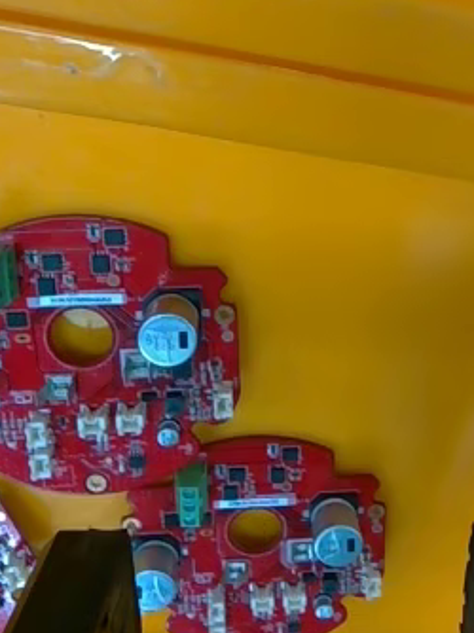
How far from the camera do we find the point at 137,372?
0.228m

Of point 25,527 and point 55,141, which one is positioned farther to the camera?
point 25,527

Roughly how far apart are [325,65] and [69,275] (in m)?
0.116

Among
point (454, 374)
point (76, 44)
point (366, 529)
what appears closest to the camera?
point (76, 44)

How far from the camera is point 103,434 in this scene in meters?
0.233

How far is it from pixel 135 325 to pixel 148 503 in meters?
0.073

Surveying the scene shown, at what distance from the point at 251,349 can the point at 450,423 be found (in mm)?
75

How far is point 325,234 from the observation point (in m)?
0.216

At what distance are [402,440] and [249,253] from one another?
90 millimetres

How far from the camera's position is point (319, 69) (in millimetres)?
127

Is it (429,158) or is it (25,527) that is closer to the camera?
(429,158)

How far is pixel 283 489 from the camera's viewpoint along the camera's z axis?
0.266 meters

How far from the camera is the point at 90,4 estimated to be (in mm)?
122

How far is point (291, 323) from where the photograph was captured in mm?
232

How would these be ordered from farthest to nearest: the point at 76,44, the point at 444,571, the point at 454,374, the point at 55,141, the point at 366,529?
the point at 444,571 → the point at 366,529 → the point at 454,374 → the point at 55,141 → the point at 76,44

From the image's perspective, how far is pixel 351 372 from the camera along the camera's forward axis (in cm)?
24.3

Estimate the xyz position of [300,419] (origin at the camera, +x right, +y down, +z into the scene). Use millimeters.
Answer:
(21, 33, 253)

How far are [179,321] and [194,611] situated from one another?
129 mm

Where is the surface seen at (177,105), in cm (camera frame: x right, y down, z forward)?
(-1.1, -3.7, 12.9)

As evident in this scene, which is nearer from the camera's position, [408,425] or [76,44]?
[76,44]

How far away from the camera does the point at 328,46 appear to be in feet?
0.409

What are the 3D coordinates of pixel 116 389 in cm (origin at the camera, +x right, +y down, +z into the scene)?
(-3.6, 2.1, 23.4)
